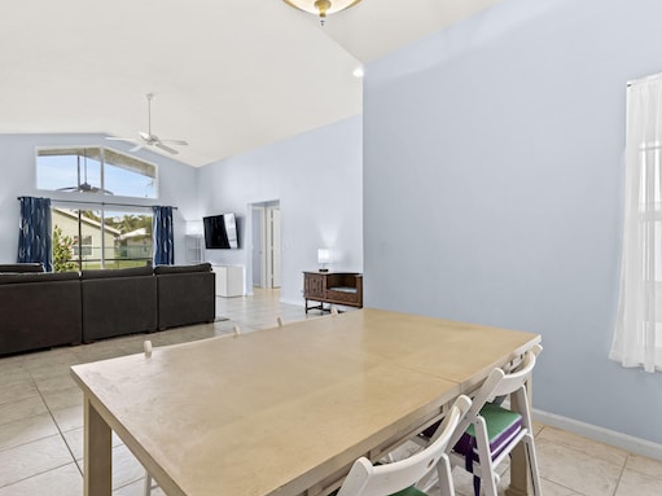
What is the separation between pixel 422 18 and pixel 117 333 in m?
4.56

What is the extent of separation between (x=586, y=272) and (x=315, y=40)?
338 cm

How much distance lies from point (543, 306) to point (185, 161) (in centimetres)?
938

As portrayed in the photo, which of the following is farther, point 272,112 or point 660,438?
point 272,112

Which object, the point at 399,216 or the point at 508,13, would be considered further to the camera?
the point at 399,216

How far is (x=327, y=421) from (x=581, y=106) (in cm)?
244

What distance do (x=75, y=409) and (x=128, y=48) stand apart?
3992 millimetres

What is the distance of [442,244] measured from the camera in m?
2.96

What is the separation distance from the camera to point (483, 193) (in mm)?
2726

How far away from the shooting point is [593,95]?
2254mm

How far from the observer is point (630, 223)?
212 centimetres

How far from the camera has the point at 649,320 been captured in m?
2.06

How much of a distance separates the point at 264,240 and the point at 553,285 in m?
7.24

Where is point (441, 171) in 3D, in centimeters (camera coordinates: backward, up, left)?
(-296, 61, -87)

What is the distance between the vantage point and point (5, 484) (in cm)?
173

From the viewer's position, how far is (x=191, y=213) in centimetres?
1012

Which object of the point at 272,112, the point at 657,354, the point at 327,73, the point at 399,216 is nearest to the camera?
the point at 657,354

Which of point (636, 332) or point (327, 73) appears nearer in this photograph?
point (636, 332)

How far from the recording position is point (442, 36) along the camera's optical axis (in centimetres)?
291

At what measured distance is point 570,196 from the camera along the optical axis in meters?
2.36

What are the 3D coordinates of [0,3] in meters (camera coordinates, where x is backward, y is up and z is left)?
(-3.25, 2.25, 3.04)

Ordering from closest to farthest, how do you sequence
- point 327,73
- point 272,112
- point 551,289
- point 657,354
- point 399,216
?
point 657,354, point 551,289, point 399,216, point 327,73, point 272,112

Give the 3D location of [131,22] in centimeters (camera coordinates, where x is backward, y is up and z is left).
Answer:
(-377, 237, 210)
